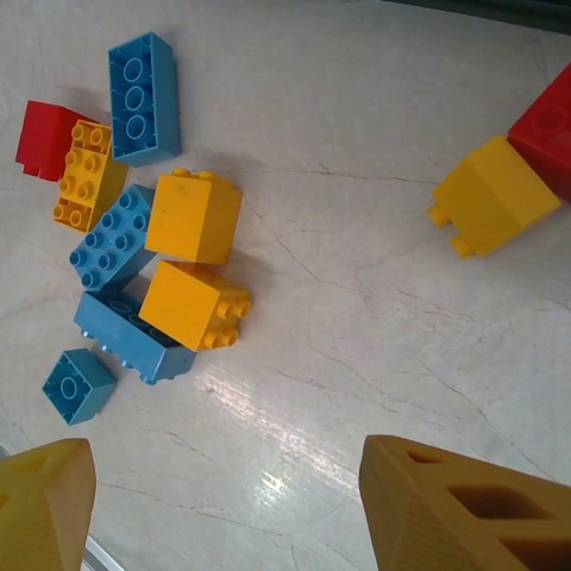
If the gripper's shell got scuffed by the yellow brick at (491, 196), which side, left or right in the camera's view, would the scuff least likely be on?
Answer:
Left.
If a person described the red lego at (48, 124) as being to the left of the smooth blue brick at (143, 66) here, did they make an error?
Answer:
No.
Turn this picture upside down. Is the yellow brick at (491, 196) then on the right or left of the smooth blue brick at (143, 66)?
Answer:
Left.
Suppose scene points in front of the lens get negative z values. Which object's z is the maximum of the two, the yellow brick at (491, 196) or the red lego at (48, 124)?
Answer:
The yellow brick.
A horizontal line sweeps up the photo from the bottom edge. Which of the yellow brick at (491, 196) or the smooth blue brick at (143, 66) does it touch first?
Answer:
The yellow brick.
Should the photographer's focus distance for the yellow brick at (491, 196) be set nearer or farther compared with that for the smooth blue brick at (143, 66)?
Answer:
Nearer.
